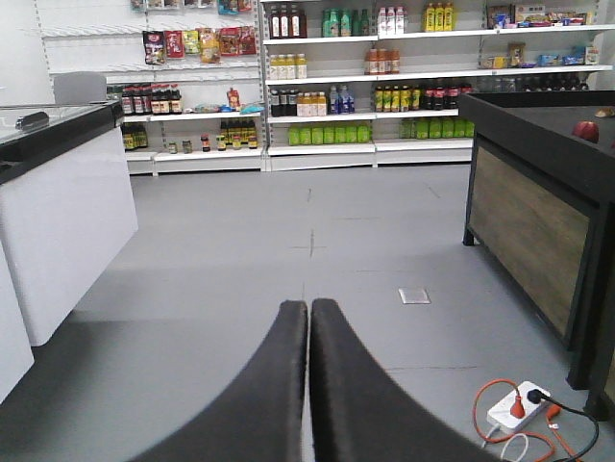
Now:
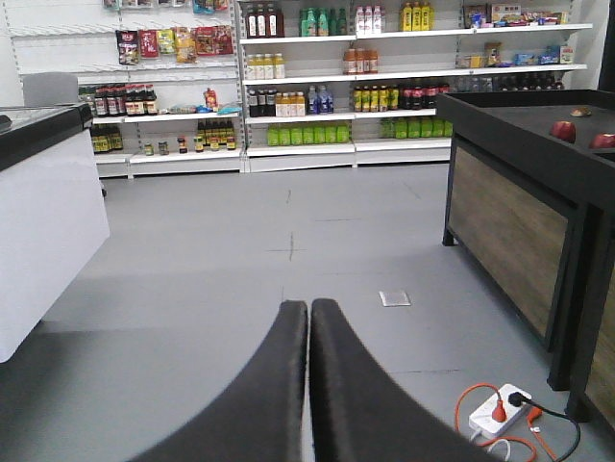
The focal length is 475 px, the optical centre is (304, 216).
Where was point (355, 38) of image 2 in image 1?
[377, 38]
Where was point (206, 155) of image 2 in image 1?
[228, 154]
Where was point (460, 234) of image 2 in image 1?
[481, 233]
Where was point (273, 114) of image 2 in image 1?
[294, 113]
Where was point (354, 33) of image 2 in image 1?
[376, 33]
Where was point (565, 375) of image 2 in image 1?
[585, 374]
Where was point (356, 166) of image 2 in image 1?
[377, 165]
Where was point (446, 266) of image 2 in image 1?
[466, 265]
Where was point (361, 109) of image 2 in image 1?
[382, 109]
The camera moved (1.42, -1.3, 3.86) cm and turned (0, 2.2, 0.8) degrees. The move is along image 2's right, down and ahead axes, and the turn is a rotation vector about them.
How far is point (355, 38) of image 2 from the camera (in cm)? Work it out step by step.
In image 1: (377, 38)
Lens distortion: small
Without the rotation = (377, 38) rotated by (0, -2.2, -0.8) degrees = (356, 38)
Parallax in x = 356 - 355 = 1 px, too small to triangulate
Depth ≈ 368.5 cm
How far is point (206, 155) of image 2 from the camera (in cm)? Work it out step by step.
In image 1: (228, 154)
Lens distortion: small
Without the rotation = (228, 154) rotated by (0, -2.2, -0.8) degrees = (208, 155)
Parallax in x = 208 - 206 = 2 px, too small to triangulate
Depth ≈ 392.2 cm
